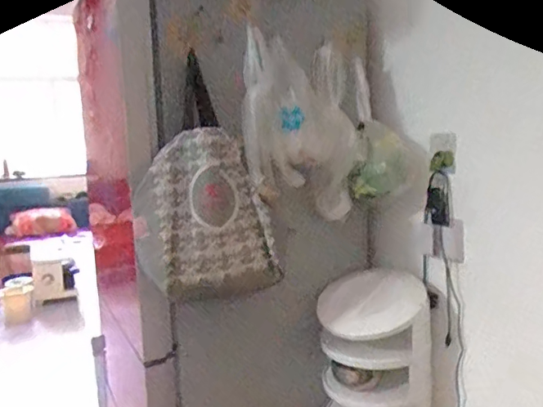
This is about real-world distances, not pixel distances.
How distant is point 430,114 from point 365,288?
0.414 m

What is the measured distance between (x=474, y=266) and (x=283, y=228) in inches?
16.27

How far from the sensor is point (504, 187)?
1.073m

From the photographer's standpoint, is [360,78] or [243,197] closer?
[243,197]

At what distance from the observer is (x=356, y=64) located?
115.2 cm

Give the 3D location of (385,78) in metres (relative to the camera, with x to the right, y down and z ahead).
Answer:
(0.262, -0.286, 1.168)

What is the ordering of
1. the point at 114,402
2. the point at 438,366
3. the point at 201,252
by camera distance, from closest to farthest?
the point at 201,252 < the point at 438,366 < the point at 114,402

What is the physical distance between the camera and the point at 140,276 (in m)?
0.964

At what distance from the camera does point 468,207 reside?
108.1 cm

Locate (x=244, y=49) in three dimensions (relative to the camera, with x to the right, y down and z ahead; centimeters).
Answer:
(-5.4, -31.3, 103.2)

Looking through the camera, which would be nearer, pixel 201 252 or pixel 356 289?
pixel 201 252

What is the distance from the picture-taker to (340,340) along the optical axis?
1.088 metres

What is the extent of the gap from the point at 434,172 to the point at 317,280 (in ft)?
1.145

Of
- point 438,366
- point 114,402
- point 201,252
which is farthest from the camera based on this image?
point 114,402

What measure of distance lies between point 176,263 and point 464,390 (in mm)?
678

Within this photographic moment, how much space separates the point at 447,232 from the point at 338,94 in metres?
0.380

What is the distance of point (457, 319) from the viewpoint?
1.086 meters

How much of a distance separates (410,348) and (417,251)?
0.721 ft

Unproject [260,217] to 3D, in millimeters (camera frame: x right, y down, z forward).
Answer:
(-21, 27, 948)

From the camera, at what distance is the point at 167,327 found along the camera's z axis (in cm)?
99.2

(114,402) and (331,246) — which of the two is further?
(114,402)

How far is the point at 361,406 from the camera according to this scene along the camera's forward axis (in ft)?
3.576

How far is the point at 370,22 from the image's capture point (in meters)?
1.168
